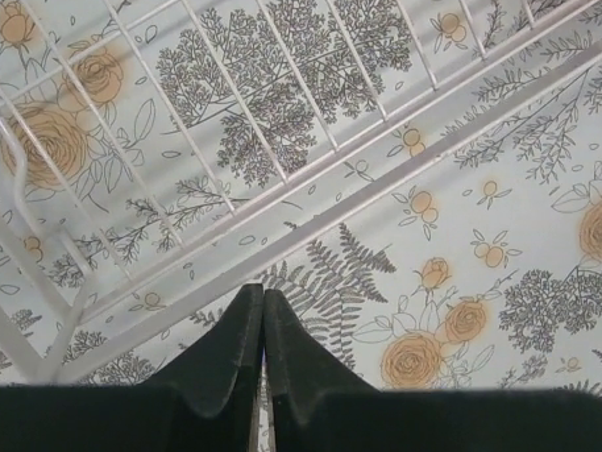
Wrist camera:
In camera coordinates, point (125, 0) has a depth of 0.23m.
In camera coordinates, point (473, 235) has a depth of 0.31m.
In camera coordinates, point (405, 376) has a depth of 0.32m.
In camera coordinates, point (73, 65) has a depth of 0.23m.
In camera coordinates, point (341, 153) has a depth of 0.28m.
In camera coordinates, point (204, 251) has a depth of 0.27m.
